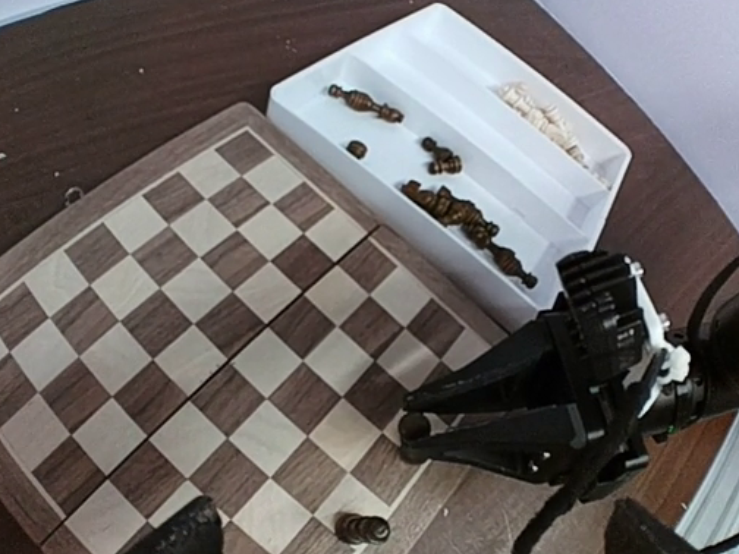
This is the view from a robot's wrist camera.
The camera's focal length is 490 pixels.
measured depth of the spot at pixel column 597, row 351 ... 6.3 in
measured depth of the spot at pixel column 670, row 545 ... 2.6 in
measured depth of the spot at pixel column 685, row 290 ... 17.9 in
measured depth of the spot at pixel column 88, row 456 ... 8.4 in
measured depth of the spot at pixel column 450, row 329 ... 12.4 in
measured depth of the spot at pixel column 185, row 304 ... 10.6 in
